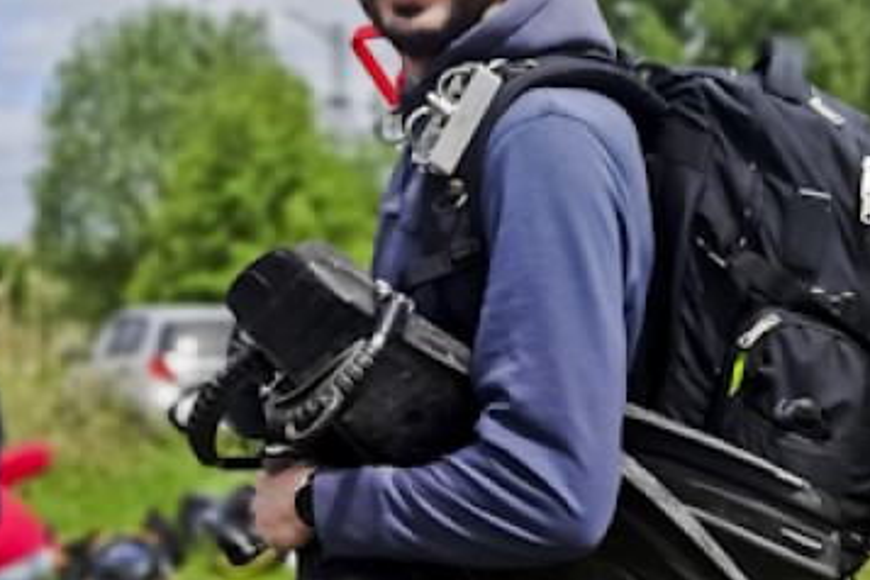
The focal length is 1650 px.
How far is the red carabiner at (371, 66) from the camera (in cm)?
255.0
